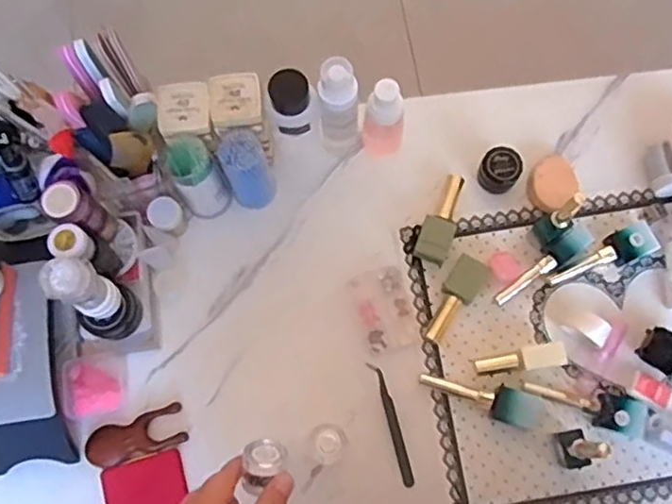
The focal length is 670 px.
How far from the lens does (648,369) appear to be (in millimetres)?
615

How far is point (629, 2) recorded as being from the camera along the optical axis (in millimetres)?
1807

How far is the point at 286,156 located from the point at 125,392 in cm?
27.9

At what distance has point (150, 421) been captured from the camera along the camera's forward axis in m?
0.612

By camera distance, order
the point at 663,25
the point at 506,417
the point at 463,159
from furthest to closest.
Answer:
1. the point at 663,25
2. the point at 463,159
3. the point at 506,417

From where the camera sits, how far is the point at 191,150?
58.6cm

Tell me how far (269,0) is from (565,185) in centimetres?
144.6

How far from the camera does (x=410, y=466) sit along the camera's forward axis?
1.981 feet

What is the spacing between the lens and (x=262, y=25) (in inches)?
72.53

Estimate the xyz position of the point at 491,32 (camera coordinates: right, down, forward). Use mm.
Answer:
(476, -672, 2041)

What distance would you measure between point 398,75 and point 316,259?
122.4cm

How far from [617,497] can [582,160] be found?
1.070ft

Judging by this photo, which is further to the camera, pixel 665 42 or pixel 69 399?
pixel 665 42

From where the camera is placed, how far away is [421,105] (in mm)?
690

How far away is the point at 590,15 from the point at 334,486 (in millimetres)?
1709

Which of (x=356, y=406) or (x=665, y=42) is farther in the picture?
(x=665, y=42)

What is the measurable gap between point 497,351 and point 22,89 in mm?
490

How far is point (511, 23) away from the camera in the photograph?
2.007 m

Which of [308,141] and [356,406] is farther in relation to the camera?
[308,141]

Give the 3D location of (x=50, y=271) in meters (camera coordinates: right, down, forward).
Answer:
(-0.220, 0.015, 0.515)

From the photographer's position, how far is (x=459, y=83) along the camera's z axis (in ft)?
6.914

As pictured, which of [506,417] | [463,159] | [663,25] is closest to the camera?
[506,417]

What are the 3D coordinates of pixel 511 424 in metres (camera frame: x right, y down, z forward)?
(0.158, 0.155, 0.600)
